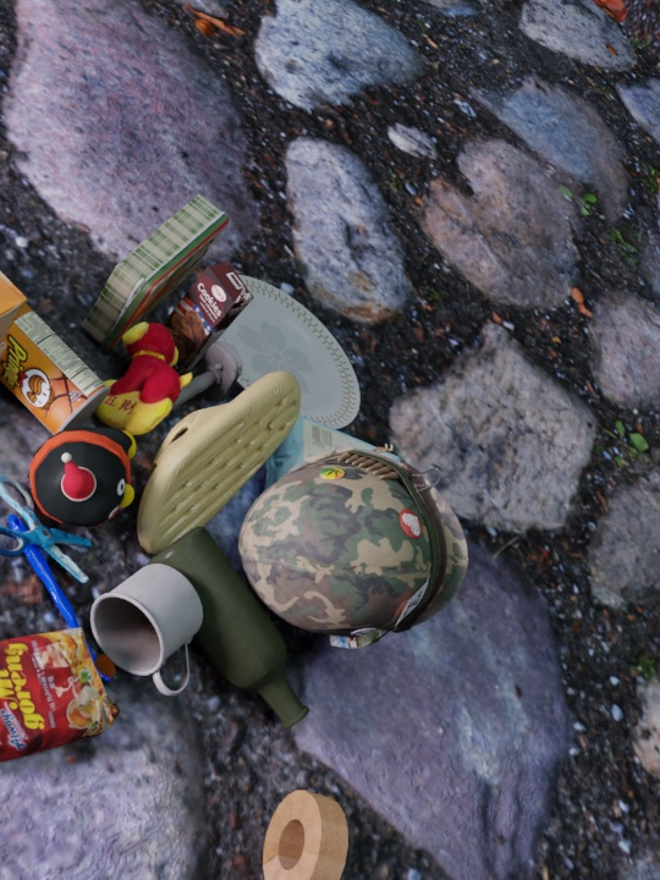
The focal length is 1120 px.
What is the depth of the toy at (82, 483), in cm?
105.8
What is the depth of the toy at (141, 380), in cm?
118.7
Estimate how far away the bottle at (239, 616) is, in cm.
108.0
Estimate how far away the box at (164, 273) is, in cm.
127.3
